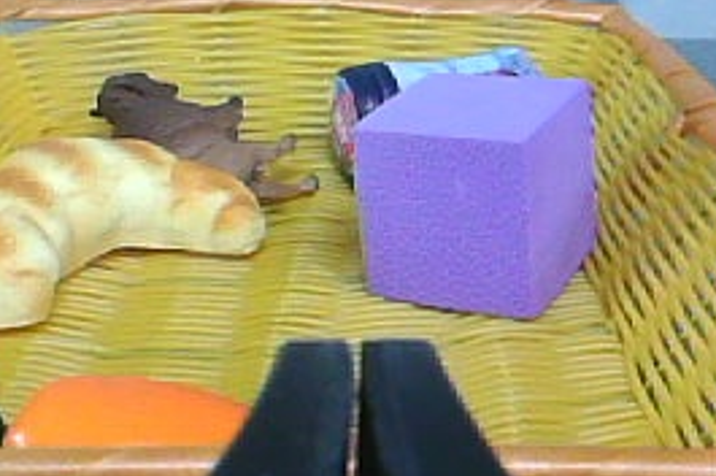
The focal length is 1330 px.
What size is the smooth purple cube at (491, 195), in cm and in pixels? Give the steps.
Physical size ≈ 8.1 cm
Edges: (357, 191), (594, 199)
Apparent size = sqrt((594 - 357)^2 + (199 - 191)^2) = 237 px
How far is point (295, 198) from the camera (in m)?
0.512
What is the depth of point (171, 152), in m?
0.497
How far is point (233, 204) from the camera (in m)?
0.464
